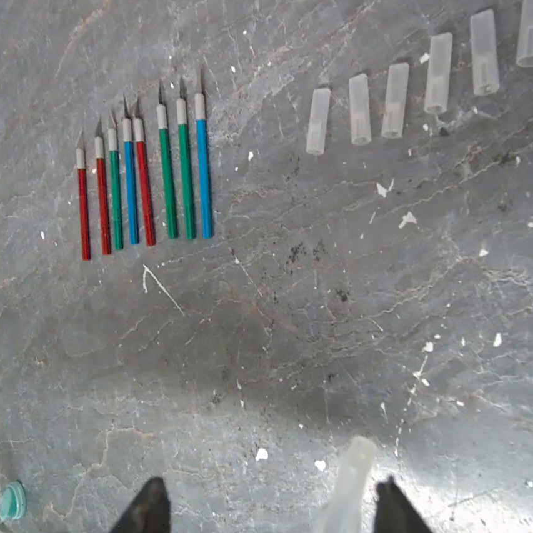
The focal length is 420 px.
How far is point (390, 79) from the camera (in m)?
0.257
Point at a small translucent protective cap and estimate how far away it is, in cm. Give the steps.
Position in the image: (483, 39)
Edge pixels: (481, 11), (486, 94)
Apparent span = √((486 − 481)² + (94 − 11)²) = 83 px
True span ≈ 4.4 cm
Depth = focal length × true span ÷ apparent span = 420 × 4.4 ÷ 83 = 22.3 cm
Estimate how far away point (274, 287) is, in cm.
31.6
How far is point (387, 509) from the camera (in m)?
0.083
